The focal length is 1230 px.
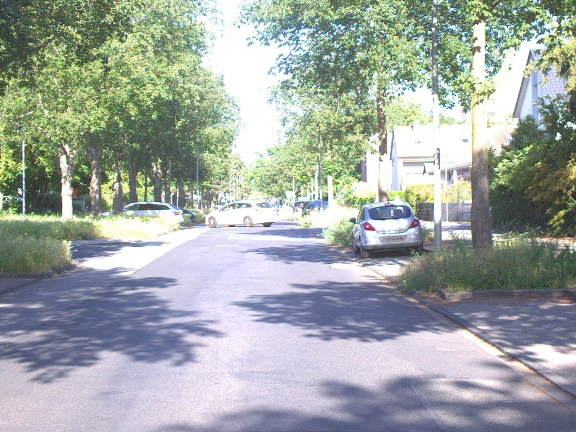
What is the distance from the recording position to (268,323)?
1509cm

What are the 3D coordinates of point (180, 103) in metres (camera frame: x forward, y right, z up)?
(65.63, -5.70, 5.96)

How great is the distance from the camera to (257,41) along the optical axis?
134ft

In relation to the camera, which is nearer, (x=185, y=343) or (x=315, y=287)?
(x=185, y=343)

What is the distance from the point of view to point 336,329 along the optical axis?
14548mm

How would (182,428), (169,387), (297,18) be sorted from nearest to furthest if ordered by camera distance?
(182,428) → (169,387) → (297,18)

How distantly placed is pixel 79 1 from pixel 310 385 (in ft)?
59.8

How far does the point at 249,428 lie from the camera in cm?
823

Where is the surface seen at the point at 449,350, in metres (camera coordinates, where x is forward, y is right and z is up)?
(13.01, 1.70, -1.42)

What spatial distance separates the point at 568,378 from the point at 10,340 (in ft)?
20.9

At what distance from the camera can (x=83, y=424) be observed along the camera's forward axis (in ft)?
27.7

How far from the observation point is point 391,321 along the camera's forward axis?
15.9 m

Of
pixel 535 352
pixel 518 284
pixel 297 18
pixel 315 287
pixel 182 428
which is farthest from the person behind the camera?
pixel 297 18

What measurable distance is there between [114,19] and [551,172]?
16512 millimetres

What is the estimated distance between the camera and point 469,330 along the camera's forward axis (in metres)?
15.3

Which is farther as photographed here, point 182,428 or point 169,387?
point 169,387

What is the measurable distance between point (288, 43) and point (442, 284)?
70.1ft

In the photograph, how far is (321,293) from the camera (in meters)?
20.1

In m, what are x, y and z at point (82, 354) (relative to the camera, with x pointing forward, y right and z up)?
(12.30, -2.05, -1.37)

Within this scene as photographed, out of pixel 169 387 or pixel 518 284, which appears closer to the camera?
pixel 169 387

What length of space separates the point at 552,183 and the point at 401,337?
79.5ft

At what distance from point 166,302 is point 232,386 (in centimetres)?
828

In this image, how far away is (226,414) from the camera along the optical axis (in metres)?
8.83
